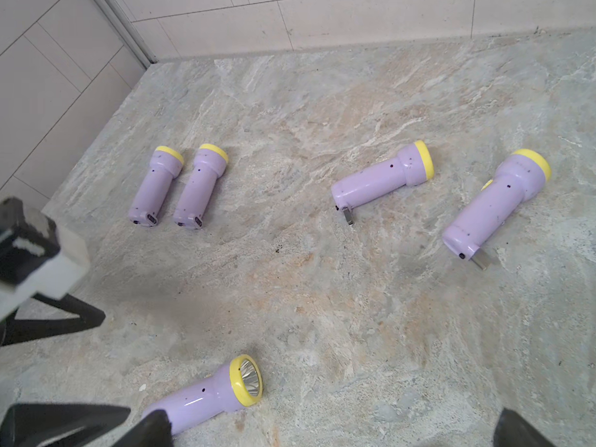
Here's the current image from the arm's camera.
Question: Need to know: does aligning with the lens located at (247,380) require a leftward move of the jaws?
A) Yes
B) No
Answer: A) Yes

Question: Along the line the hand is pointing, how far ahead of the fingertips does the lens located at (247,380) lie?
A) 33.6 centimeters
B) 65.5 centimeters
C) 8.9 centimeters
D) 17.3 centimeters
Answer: D) 17.3 centimeters

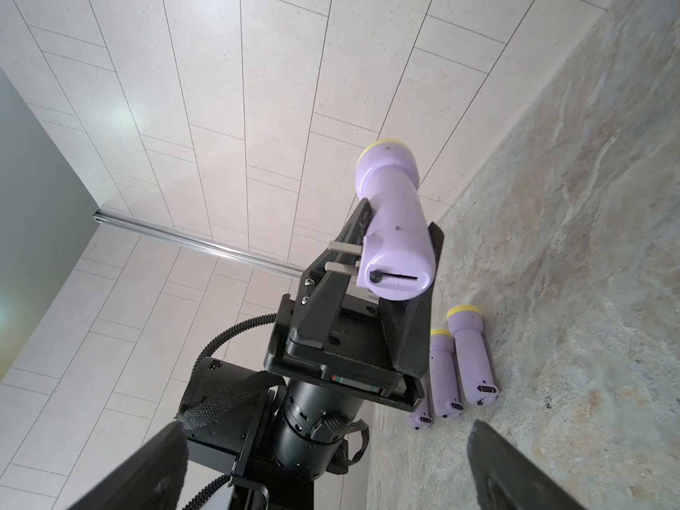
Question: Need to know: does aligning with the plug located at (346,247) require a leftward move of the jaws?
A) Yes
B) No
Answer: B) No

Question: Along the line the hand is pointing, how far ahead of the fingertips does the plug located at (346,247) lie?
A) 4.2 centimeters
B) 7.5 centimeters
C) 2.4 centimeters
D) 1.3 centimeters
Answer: B) 7.5 centimeters

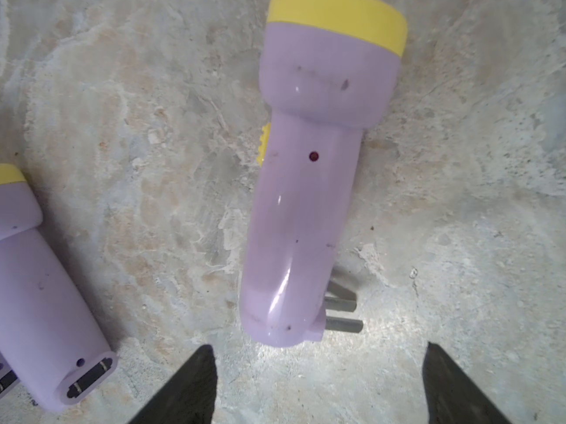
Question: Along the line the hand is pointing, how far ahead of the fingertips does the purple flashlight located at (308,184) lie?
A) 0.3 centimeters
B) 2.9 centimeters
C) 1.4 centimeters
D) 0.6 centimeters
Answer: B) 2.9 centimeters

